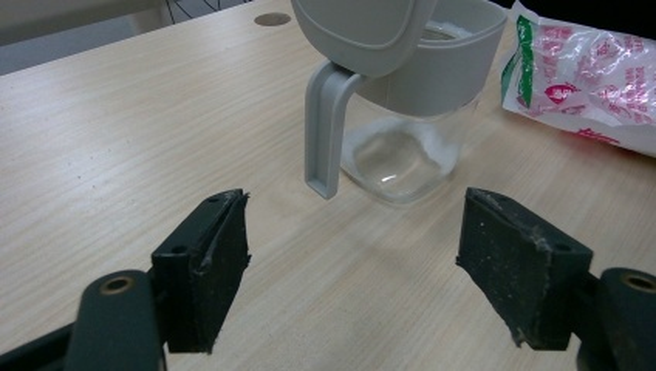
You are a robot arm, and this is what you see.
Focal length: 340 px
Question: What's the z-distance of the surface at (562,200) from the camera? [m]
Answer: 0.217 meters from the camera.

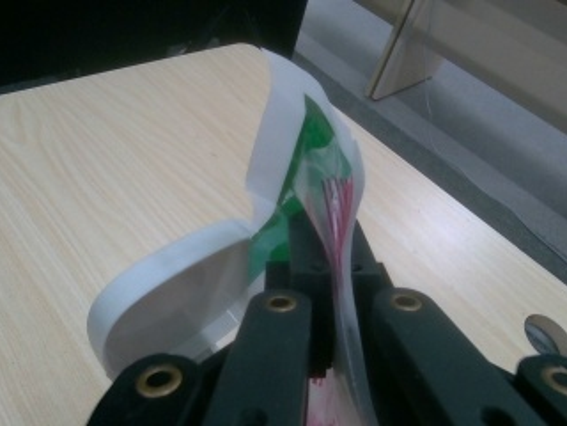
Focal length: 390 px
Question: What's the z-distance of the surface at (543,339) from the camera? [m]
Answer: 0.362 meters from the camera.

